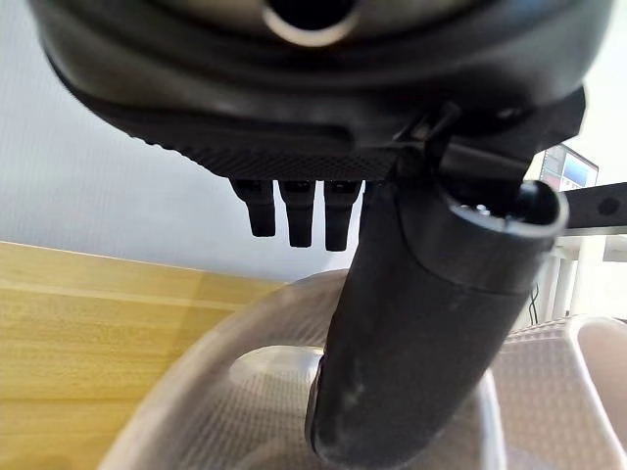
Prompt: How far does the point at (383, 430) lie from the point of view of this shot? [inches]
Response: 3.3 inches.

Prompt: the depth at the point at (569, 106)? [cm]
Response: 5.2 centimeters.

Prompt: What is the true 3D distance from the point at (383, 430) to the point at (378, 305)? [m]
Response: 0.042 meters.

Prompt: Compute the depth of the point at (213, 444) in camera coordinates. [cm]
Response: 11.6 centimeters.

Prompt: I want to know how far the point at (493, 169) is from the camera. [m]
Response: 0.055 meters.

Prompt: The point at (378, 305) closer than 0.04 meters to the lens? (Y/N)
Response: N.

